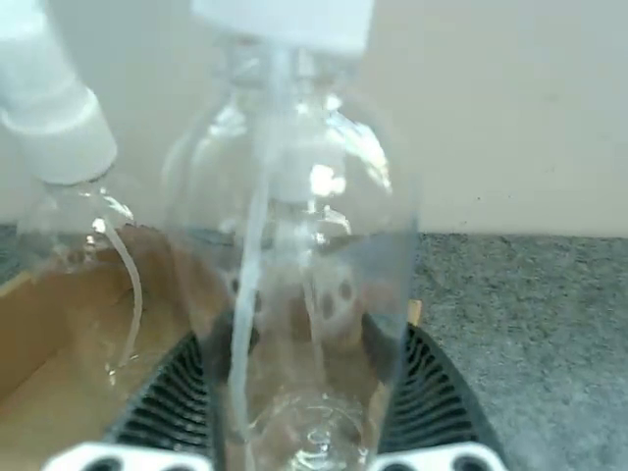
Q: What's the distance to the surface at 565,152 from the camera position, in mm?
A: 250 mm.
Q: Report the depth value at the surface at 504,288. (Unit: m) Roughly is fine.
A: 0.23 m.
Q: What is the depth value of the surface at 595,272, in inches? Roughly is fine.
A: 10 in.
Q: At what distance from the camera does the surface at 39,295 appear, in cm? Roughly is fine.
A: 18 cm.
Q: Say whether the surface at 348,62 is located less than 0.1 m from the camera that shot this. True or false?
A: False.
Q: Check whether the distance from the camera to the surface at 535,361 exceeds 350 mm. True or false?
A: False.
